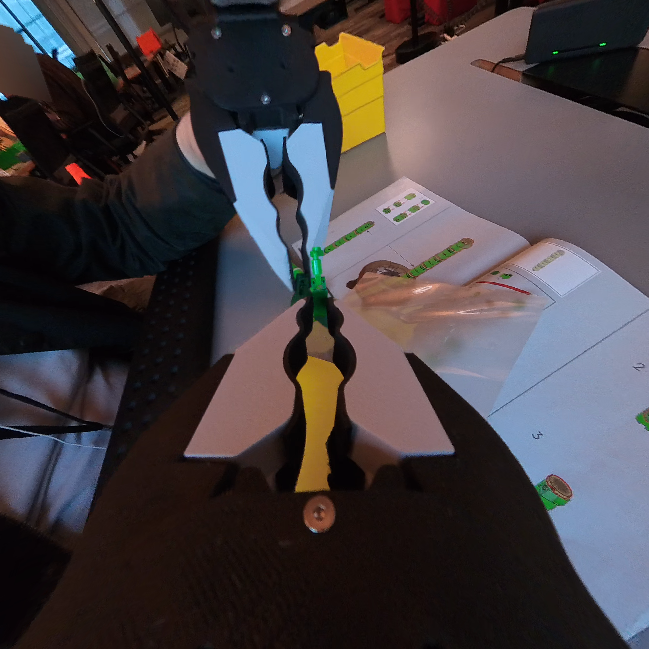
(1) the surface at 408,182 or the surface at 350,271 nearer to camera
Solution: the surface at 350,271
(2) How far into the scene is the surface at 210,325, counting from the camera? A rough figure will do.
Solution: 0.32 m
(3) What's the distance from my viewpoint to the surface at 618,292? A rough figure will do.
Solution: 0.19 m
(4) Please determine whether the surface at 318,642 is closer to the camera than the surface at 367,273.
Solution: yes
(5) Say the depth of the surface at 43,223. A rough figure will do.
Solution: 0.31 m
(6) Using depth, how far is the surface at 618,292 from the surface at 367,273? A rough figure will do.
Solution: 0.19 m
